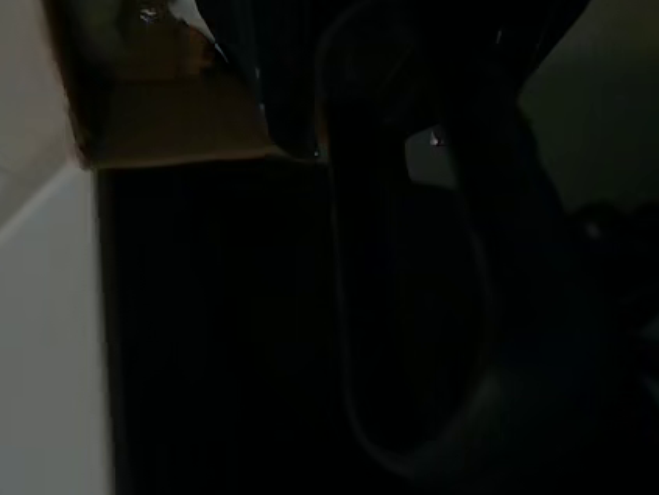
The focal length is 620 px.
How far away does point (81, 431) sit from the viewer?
1.810 ft

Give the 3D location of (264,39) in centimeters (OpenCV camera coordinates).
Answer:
(-0.8, -2.4, 7.0)

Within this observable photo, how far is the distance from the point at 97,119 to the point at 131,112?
0.133 feet

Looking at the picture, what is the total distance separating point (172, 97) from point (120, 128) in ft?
0.267

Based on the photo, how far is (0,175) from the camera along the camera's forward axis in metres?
0.823

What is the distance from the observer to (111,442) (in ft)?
1.698

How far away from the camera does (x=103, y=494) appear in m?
0.507

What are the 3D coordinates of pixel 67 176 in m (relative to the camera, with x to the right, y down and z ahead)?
(-0.337, -0.092, 0.774)

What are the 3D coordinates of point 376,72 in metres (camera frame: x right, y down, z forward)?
(0.006, -0.021, 0.074)

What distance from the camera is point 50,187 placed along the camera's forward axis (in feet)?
2.597

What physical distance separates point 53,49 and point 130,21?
0.155 m

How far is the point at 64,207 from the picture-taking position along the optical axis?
749mm

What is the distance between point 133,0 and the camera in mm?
662

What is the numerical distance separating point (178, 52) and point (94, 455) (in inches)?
18.63

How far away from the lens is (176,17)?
676mm

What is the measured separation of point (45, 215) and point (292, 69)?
2.589ft

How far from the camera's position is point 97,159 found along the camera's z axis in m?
0.662
